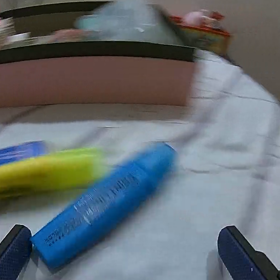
Not the pixel distance, the real one: how far is the blue marker near (106, 202) from the yellow marker near (27, 177)? Answer in a sentence.

Taking depth into account, the blue marker near (106, 202) and the yellow marker near (27, 177) are 4.9cm apart.

Teleop here, how wide is the blue marker near (106, 202) so I can set the jaws? Answer in a sentence.

From the image, the width of the blue marker near (106, 202) is estimated at 2.5cm.

Tell me the distance from the camera to the blue marker near (106, 202). Answer in a sentence.

From the viewpoint of this photo, the blue marker near (106, 202) is 11.3cm away.

